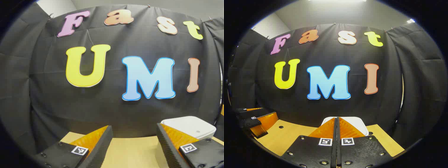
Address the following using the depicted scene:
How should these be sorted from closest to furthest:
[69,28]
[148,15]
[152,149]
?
[152,149] → [148,15] → [69,28]

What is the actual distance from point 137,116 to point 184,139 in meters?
0.484

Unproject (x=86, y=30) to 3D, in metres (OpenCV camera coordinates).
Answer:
(-0.203, -0.415, 0.549)

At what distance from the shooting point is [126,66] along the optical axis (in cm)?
51.0

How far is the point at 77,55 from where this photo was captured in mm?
554

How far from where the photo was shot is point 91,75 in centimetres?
53.5

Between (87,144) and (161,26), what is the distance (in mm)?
718

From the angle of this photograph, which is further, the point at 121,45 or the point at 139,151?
the point at 121,45

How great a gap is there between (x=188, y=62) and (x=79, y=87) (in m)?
0.703

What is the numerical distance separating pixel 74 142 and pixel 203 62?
70.5 centimetres

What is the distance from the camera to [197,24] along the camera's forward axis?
0.343m

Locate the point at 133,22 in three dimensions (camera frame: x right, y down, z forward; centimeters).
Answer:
(11.3, -46.2, 49.1)

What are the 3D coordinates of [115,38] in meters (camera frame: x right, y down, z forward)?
(0.010, -0.312, 0.516)

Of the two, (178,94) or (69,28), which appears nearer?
(178,94)

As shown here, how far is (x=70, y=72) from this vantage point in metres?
0.562

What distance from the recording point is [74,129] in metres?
0.598

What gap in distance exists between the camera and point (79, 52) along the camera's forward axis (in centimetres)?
55.3

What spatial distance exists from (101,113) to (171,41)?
0.685m

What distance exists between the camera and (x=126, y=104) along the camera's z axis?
1.710 feet

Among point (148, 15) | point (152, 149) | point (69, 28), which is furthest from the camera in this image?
point (69, 28)

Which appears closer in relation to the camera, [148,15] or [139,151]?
[139,151]

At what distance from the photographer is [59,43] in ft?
1.930

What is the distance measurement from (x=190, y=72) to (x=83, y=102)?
2.310ft
